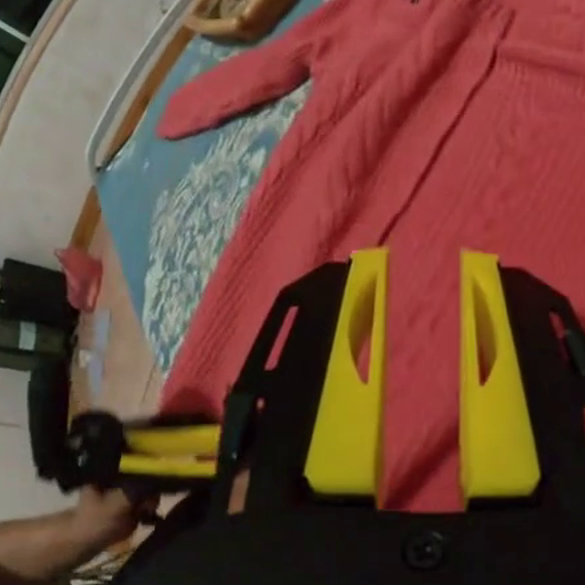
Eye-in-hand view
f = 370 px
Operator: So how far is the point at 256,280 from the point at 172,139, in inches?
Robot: 17.8 inches
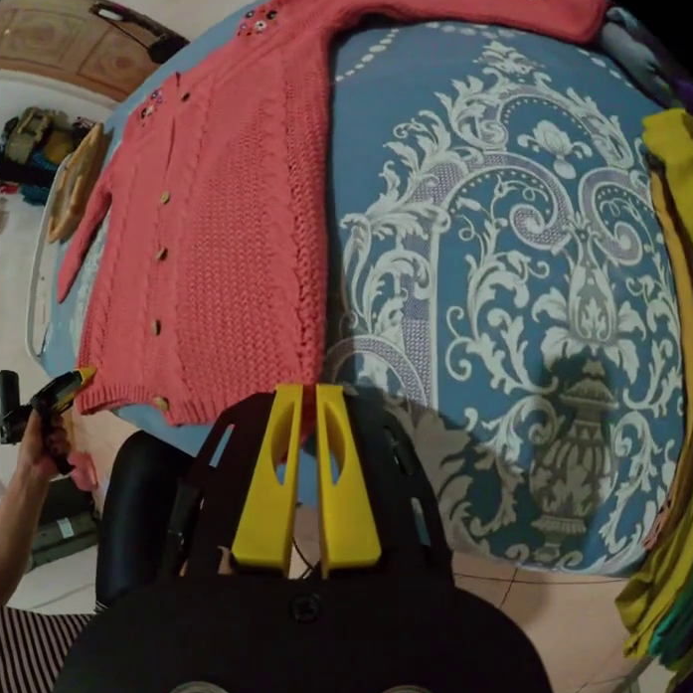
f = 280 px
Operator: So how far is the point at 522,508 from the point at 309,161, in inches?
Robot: 13.1 inches
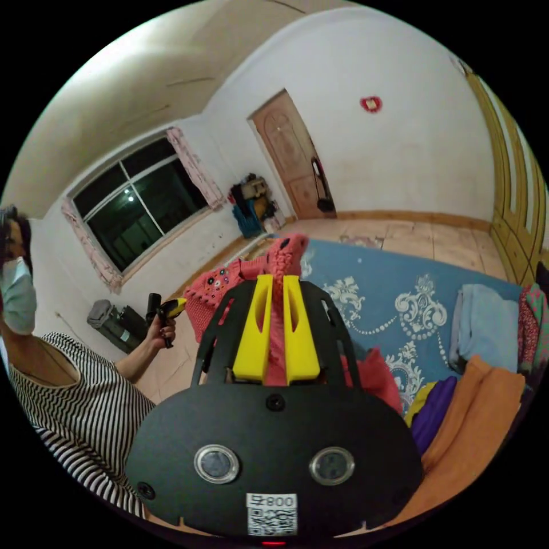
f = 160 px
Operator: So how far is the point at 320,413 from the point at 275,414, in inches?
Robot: 0.6 inches
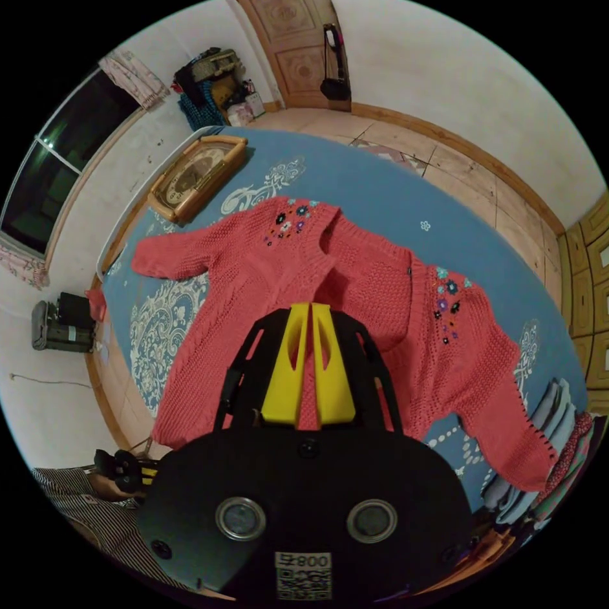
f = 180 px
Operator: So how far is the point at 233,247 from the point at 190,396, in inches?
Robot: 13.0 inches
